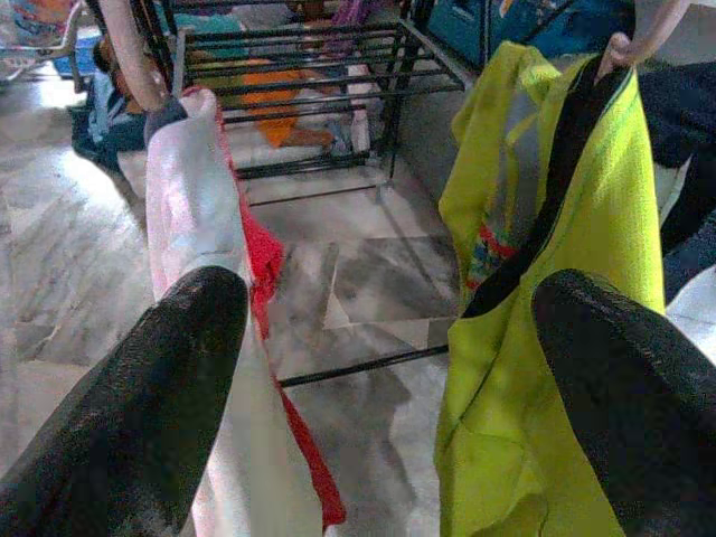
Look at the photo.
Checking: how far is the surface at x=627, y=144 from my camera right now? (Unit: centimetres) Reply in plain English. I'd say 19.9 centimeters.
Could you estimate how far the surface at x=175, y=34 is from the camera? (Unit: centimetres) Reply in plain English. It's 87.3 centimeters away.
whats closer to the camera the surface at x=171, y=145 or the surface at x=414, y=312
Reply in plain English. the surface at x=171, y=145
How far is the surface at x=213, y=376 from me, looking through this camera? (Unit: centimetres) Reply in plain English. Looks like 7.9 centimeters.
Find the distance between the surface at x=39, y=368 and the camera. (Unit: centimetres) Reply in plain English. That's 88.8 centimeters.
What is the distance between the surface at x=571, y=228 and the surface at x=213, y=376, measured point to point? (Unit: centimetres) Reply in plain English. 20.0 centimeters
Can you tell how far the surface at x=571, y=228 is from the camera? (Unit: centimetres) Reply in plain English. 22.5 centimeters.
